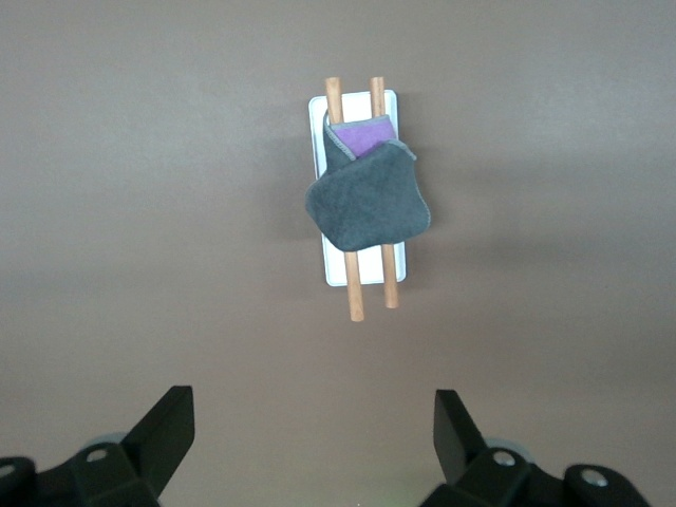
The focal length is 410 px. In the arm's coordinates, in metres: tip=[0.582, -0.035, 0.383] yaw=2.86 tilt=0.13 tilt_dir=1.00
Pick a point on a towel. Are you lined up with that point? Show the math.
Towel: at (369, 201)
Where the gripper would land: (344, 242)
Error right in the image ≈ 0.028 m
Error up in the image ≈ 0.064 m
Image right, in the arm's axes = (cos(yaw), sin(yaw)) = (cos(2.86), sin(2.86)) = (-0.961, 0.278)
Image up, in the arm's axes = (-sin(yaw), cos(yaw)) = (-0.278, -0.961)
Move = error right × image right + error up × image up = 0.028 × (-0.961, 0.278) + 0.064 × (-0.278, -0.961) = (-0.045, -0.054) m
Target = tip + move = (0.582, -0.035) + (-0.045, -0.054) = (0.537, -0.089) m
Length of the move = √((-0.045)² + (-0.054)²) = 0.070 m
Lined up (within 0.02 m)? 0.070 ≥ 0.02, so no
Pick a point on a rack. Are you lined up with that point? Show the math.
Rack: at (355, 289)
Where the gripper would land: (344, 242)
Error right in the image ≈ 0.014 m
Error up in the image ≈ -0.028 m
Image right, in the arm's axes = (cos(yaw), sin(yaw)) = (cos(2.86), sin(2.86)) = (-0.961, 0.278)
Image up, in the arm's axes = (-sin(yaw), cos(yaw)) = (-0.278, -0.961)
Move = error right × image right + error up × image up = 0.014 × (-0.961, 0.278) + (-0.028) × (-0.278, -0.961) = (-0.006, 0.031) m
Target = tip + move = (0.582, -0.035) + (-0.006, 0.031) = (0.576, -0.004) m
Length of the move = √((-0.006)² + 0.031²) = 0.032 m
Lined up (within 0.02 m)? 0.032 ≥ 0.02, so no
